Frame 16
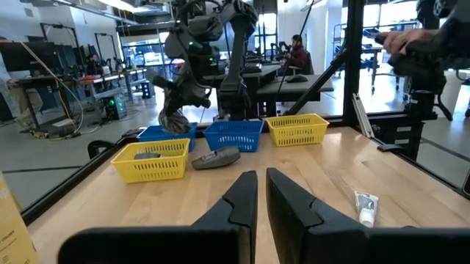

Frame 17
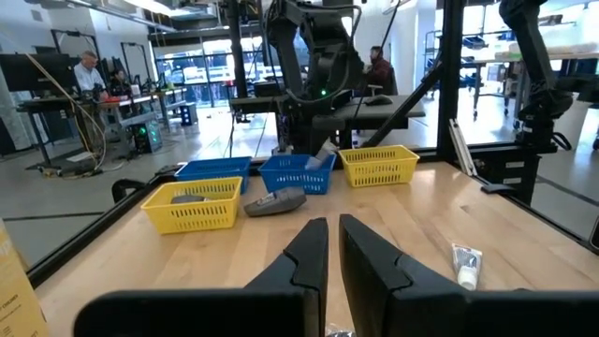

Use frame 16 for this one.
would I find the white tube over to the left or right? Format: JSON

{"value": "right"}

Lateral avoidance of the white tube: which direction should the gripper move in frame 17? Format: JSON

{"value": "left"}

